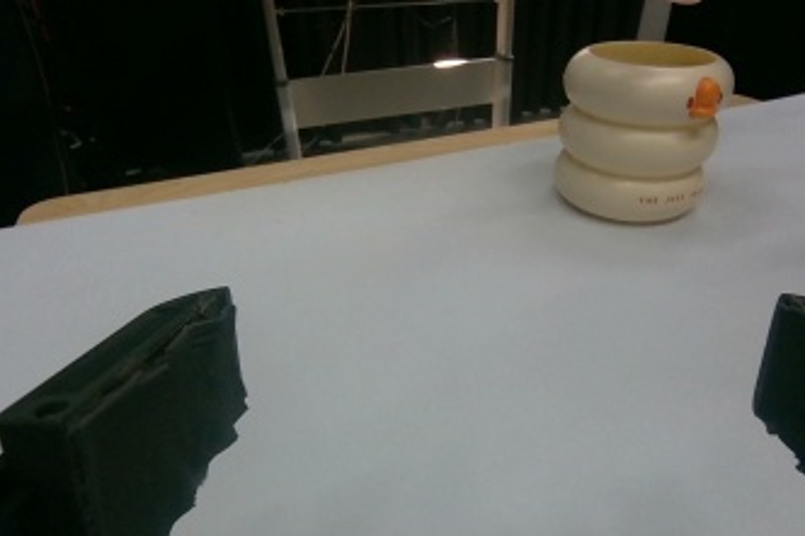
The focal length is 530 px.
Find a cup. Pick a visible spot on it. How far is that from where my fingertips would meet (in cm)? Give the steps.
Where the fingertips would meet: pixel (493, 326), depth ~ 11.4 cm
Cup: pixel (651, 88), depth ~ 29.9 cm
Forward = object depth - fingertip depth = 29.9 - 11.4 = 18.5 cm
Right of the fingertips ~ 10.6 cm
Down from the fingertips ~ -12.4 cm
Total distance = sqrt(forward**2 + right**2 + down**2) = sqrt(18.5**2 + 10.6**2 + (-12.4)**2) = 24.7 cm
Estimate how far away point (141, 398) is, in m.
0.063
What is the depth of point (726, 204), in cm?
37.6
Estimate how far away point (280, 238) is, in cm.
33.9
